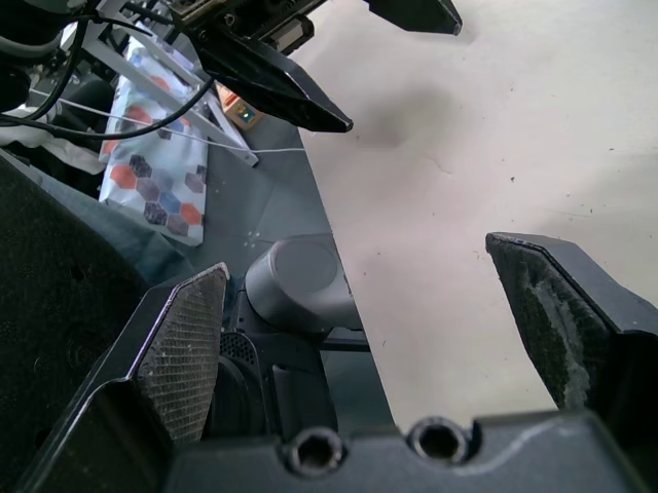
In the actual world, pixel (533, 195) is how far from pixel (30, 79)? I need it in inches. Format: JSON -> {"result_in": 12.1}
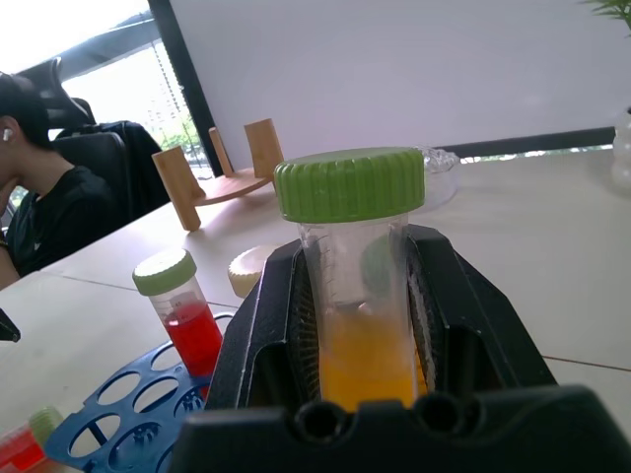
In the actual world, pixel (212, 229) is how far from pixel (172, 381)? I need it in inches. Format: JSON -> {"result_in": 15.6}
